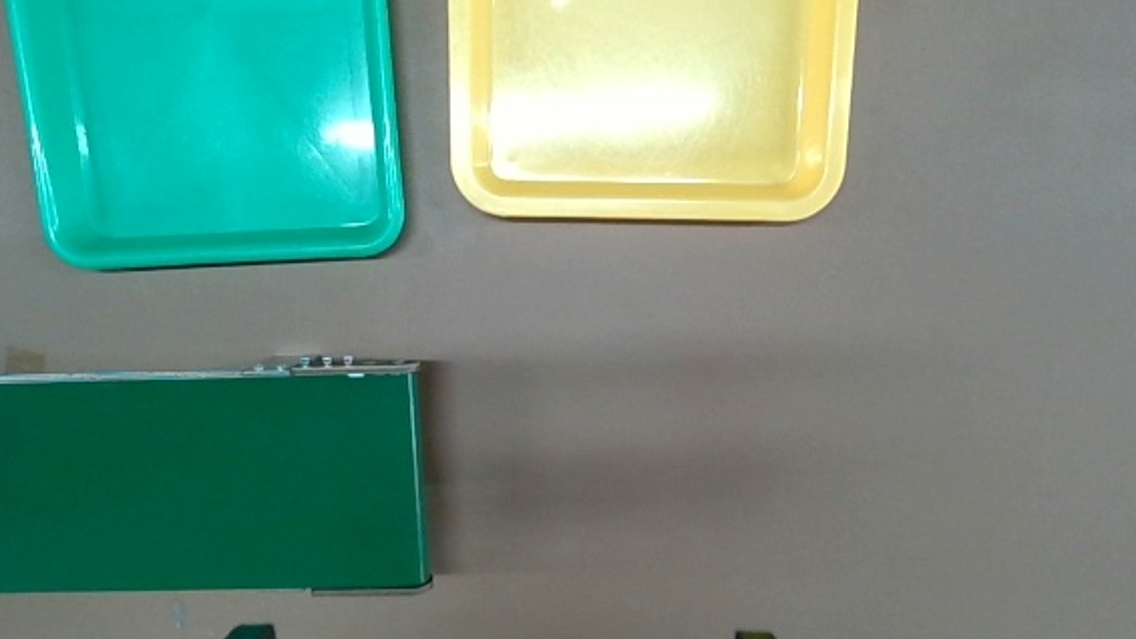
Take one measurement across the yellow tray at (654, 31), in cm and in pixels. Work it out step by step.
Actual size ≈ 26.5 cm
Opposite edges: (451, 51), (851, 51)
Size in the image = 851 − 451 = 400 px
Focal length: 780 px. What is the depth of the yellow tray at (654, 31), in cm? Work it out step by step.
Depth = focal length × actual size / size in the image = 780 × 26.5 / 400 = 51.7 cm
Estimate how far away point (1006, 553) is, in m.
0.592
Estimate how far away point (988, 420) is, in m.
0.573
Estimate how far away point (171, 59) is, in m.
0.535
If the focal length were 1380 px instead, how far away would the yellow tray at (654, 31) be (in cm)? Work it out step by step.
Depth = focal length × actual size / size in the image = 1380 × 26.5 / 400 = 91.4 cm
